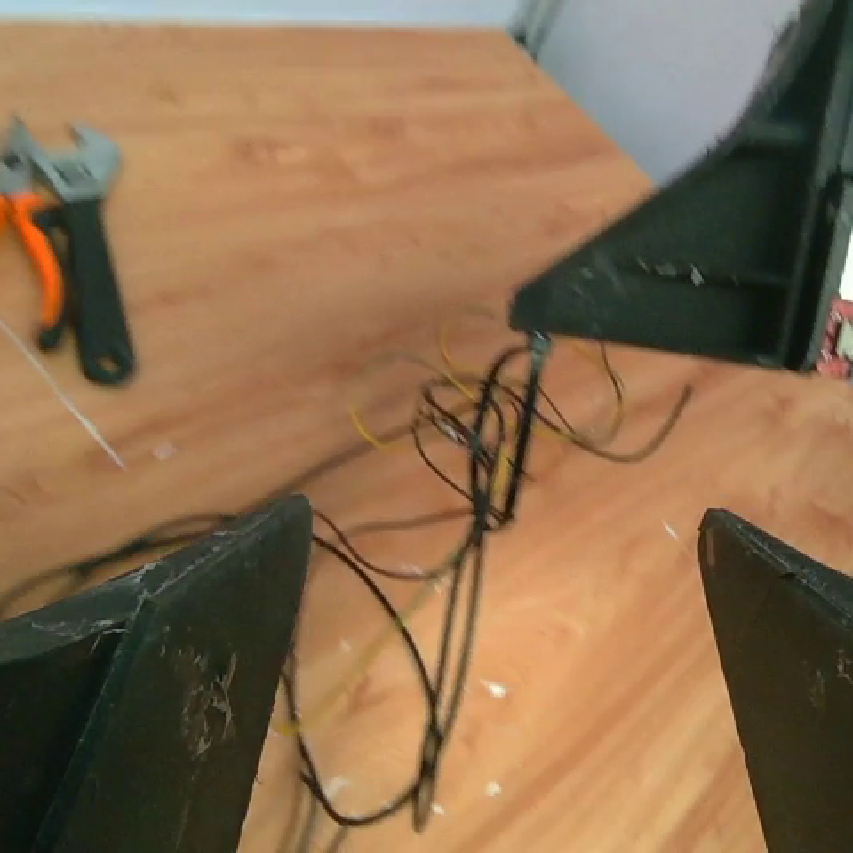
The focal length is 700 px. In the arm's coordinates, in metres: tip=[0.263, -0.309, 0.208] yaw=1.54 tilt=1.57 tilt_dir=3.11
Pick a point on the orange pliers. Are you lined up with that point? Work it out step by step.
Orange pliers: pixel (15, 203)
Spot straight below the gripper: (341, 751)
Gap right in the image ≈ -0.216 m
Gap up in the image ≈ 0.231 m
Image right, in the arm's axes = (cos(yaw), sin(yaw)) = (cos(1.54), sin(1.54)) = (0.031, 1.000)
Image up, in the arm's axes = (-sin(yaw), cos(yaw)) = (-1.000, 0.031)
Move = gap right × image right + gap up × image up = -0.216 × (0.031, 1.000) + 0.231 × (-1.000, 0.031) = (-0.238, -0.209) m
Target = tip + move = (0.263, -0.309) + (-0.238, -0.209) = (0.025, -0.518) m
Distance to move = √((-0.238)² + (-0.209)²) = 0.317 m
Lined up (within 0.02 m)? 0.317 ≥ 0.02, so no
